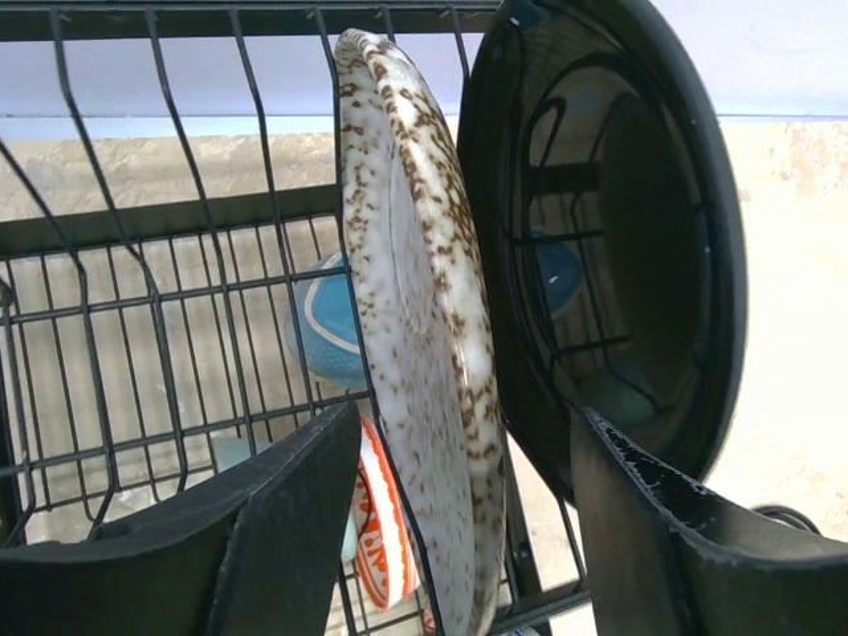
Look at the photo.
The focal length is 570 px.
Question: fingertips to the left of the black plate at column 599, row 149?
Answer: Yep.

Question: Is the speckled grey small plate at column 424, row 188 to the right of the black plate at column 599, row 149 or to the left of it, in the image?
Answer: Left.

